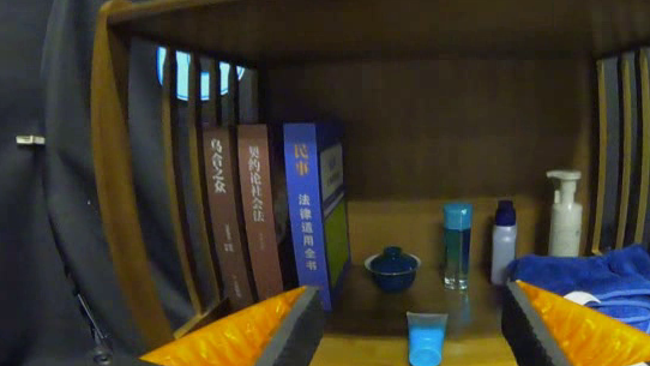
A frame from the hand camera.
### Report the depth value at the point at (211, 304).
46.6 centimetres

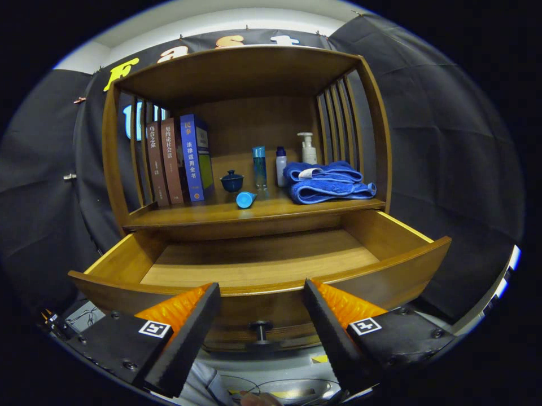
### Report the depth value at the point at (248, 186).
61.4 centimetres

